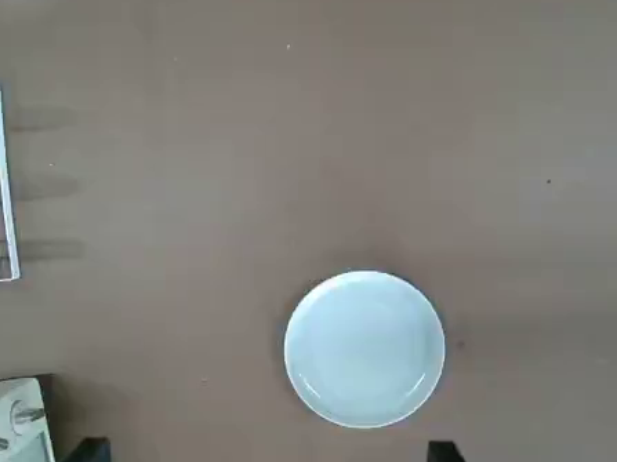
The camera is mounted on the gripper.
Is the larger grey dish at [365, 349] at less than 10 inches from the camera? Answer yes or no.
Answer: No
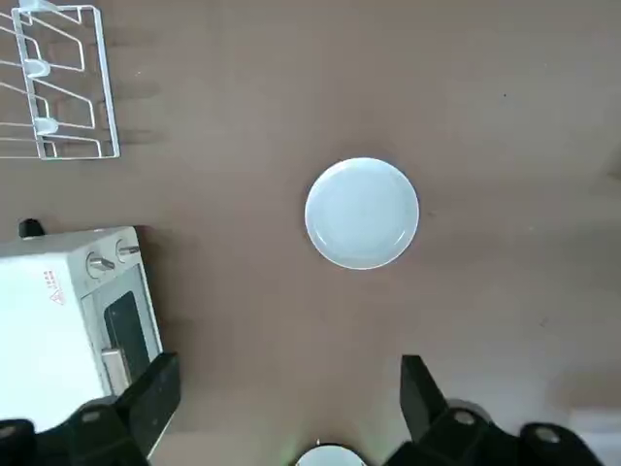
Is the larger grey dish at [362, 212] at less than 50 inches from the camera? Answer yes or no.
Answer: Yes
